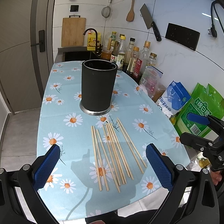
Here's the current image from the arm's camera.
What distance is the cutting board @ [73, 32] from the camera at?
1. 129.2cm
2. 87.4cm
2.
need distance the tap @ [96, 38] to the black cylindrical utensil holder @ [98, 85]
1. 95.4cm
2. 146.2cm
1.
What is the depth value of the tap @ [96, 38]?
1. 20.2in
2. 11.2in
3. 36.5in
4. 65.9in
3.
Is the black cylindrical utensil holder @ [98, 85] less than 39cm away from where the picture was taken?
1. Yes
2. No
1.
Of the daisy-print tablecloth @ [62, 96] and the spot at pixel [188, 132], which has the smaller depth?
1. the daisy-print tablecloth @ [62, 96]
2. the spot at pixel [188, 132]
2.
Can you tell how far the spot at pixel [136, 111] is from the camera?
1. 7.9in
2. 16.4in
2.
